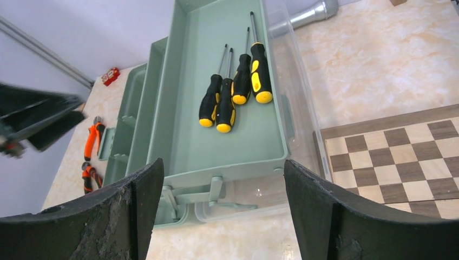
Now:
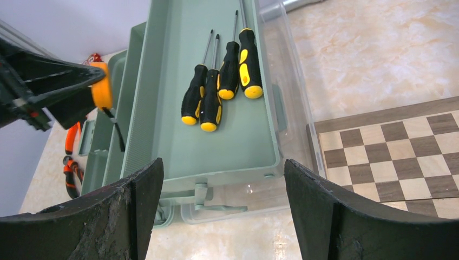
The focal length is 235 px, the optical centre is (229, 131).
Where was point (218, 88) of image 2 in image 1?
[232, 94]
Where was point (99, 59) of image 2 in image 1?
[118, 73]
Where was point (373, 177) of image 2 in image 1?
[377, 180]
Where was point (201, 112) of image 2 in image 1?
[217, 115]
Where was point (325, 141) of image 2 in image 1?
[330, 147]
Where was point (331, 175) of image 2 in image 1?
[337, 178]
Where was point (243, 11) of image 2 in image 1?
[254, 27]
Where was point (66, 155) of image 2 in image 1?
[85, 161]
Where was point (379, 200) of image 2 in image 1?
[383, 201]
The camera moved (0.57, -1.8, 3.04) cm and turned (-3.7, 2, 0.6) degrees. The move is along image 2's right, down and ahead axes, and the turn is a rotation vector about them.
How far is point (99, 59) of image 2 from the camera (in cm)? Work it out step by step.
Match in image 1: (118, 73)
Lens distortion: small
Without the rotation = (118, 73) rotated by (3.7, -2, -0.6) degrees = (105, 57)
Shift in x = 105 - 99 = 6 px, too small to triangulate
Depth by eye ≈ 82.2 cm
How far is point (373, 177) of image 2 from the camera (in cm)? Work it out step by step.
Match in image 1: (377, 180)
Lens distortion: small
Without the rotation = (377, 180) rotated by (3.7, -2, -0.6) degrees = (365, 162)
Shift in y = 162 - 177 = -15 px
Pixels from centre = 162 - 131 = 31 px
Depth = (focal length * move down - pixels from centre * move ahead) / shift = (235 * (-1.8) - 31 * 3.04) / (-15) = (-423 - 94.24) / (-15) = -517.24 / (-15) = 34.5 cm
